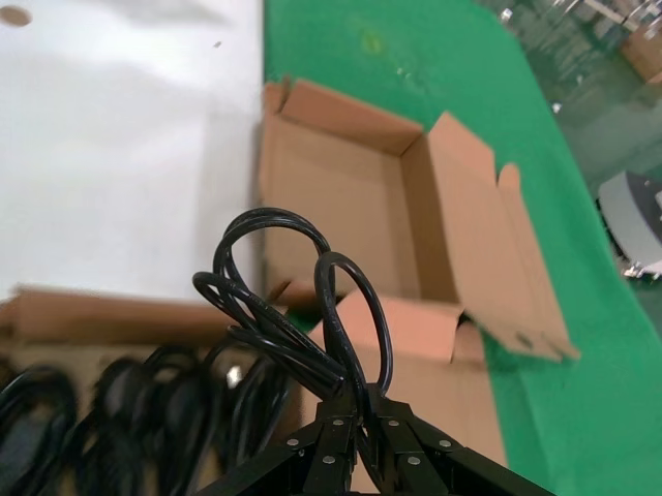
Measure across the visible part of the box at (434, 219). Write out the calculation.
Actual span ≈ 47.0 cm
Opposite edges: (266, 88), (564, 321)
Span in the image = √((564 − 266)² + (321 − 88)²) = 378 px
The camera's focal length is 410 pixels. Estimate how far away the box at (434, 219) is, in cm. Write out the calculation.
Depth = focal length × actual span ÷ span in the image = 410 × 47.0 ÷ 378 = 51.0 cm
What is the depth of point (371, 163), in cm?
51.0
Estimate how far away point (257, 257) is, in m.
0.39
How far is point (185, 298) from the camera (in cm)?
34.2
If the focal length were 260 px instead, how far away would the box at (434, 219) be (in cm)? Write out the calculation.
Depth = focal length × actual span ÷ span in the image = 260 × 47.0 ÷ 378 = 32.3 cm
